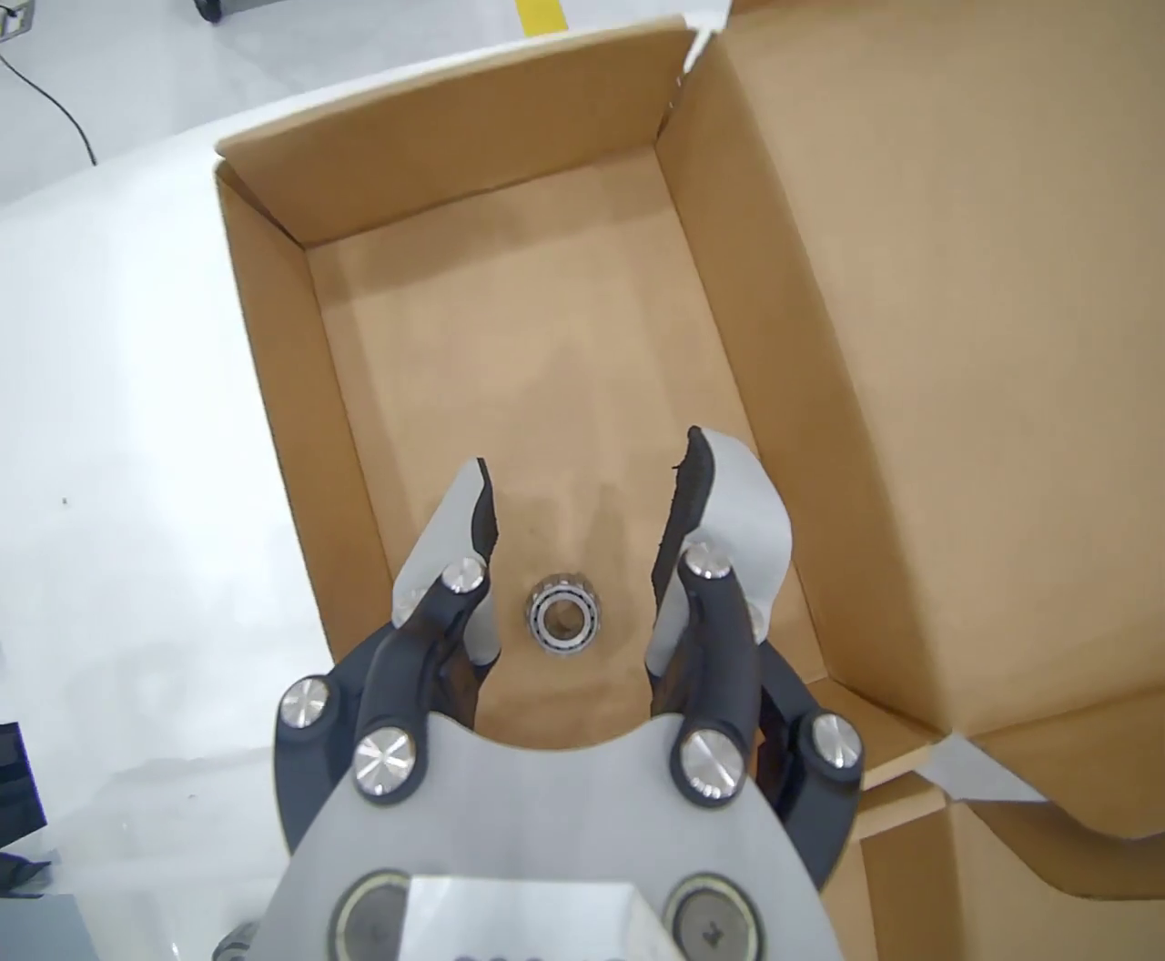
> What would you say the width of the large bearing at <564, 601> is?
It's about 3.4 centimeters across.
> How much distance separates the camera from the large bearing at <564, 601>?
It's 21.2 centimeters away.
